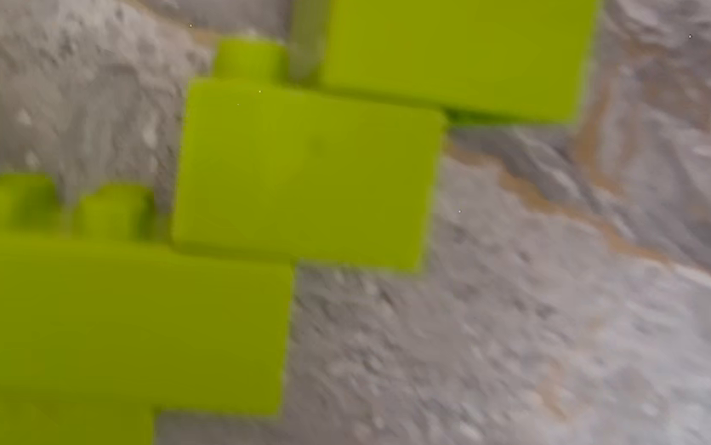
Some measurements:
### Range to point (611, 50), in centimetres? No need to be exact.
12 cm.

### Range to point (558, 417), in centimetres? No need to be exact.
13 cm.

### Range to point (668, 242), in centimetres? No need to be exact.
13 cm.

